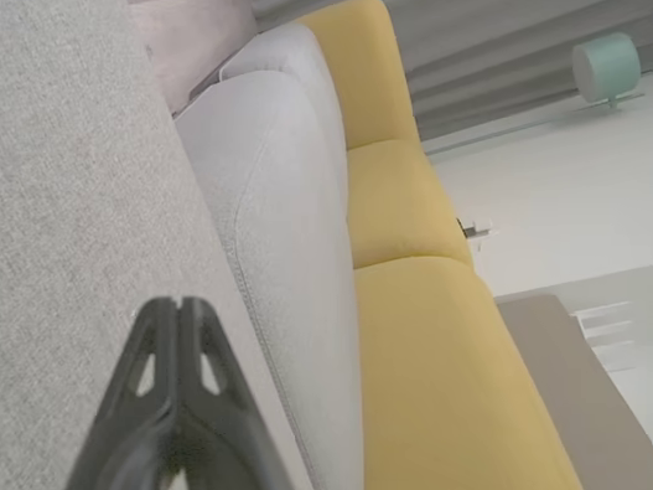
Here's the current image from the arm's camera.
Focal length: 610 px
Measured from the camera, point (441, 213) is 205.7 centimeters away.
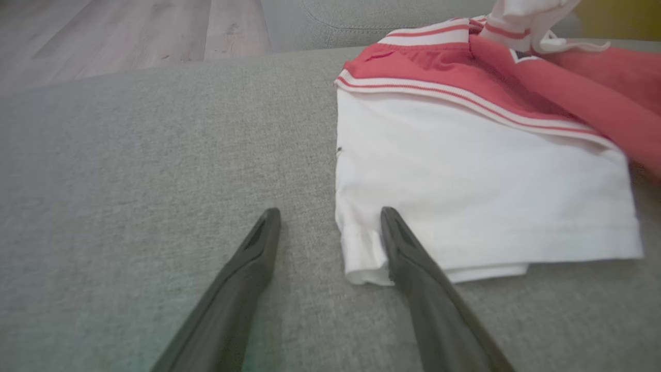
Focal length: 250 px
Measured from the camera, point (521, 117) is 13.1 centimeters away.
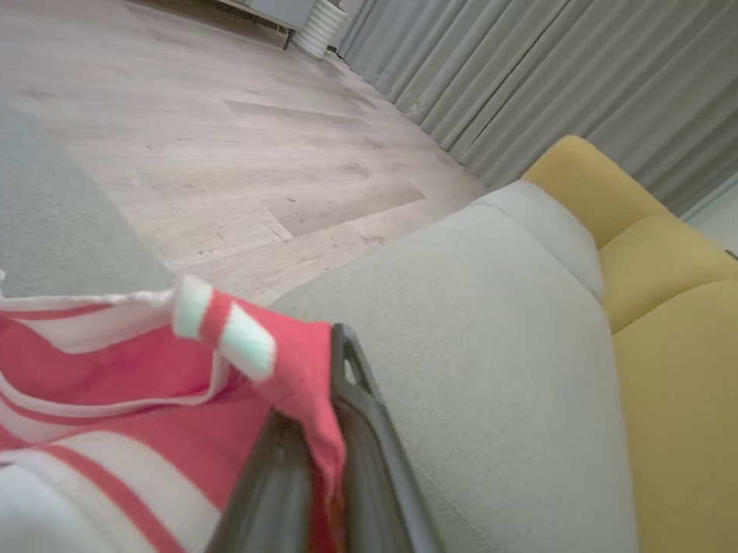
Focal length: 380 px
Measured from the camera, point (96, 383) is 11.7 centimeters away.
